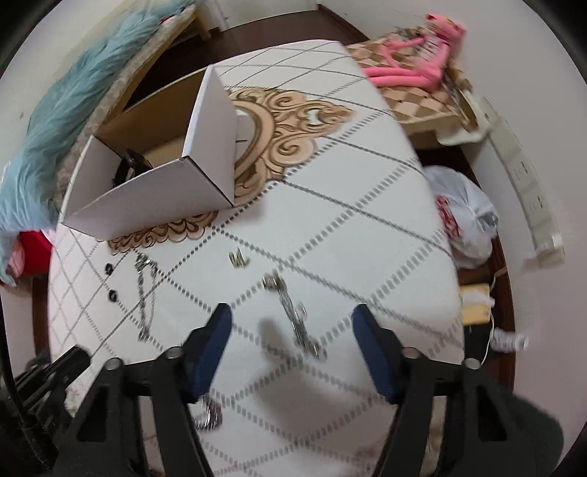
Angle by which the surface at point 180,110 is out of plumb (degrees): 3
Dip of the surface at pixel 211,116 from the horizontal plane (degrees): 89
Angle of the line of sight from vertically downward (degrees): 20
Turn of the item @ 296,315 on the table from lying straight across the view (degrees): 61
